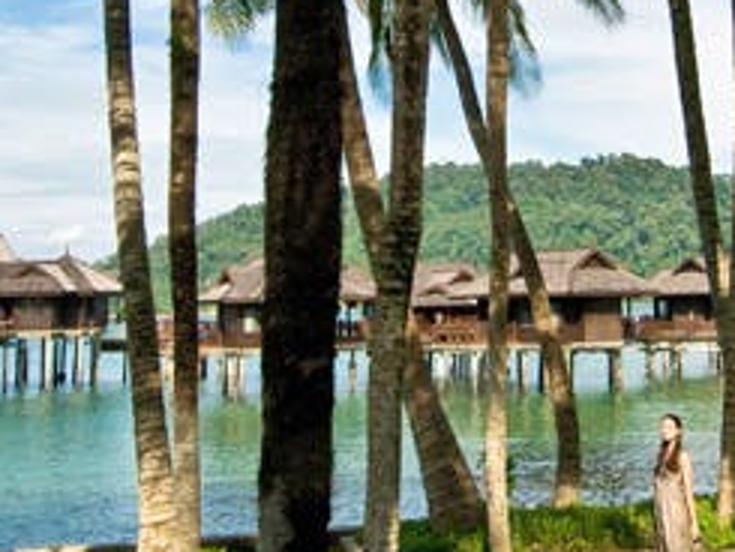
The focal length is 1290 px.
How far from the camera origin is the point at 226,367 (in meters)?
55.9

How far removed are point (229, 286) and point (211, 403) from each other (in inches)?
193

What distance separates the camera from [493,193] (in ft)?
39.3

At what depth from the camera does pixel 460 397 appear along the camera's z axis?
56.1 meters

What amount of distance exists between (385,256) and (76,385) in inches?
2390

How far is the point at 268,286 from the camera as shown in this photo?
4772 mm

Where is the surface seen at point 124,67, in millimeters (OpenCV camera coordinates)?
(-2051, -1794, 11187)

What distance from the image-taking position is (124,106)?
11081 mm

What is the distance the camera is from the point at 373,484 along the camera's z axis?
6.38 metres

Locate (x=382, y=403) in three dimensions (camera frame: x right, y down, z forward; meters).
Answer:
(0.09, 0.59, 6.21)

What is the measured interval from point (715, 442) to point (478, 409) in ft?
46.1

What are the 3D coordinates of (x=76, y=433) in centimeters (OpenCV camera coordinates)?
(-911, 489, 4323)

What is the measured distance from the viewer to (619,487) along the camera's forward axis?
83.7 ft

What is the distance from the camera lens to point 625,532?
12867mm

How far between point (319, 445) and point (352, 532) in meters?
10.4

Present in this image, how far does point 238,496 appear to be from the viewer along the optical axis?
2646 cm
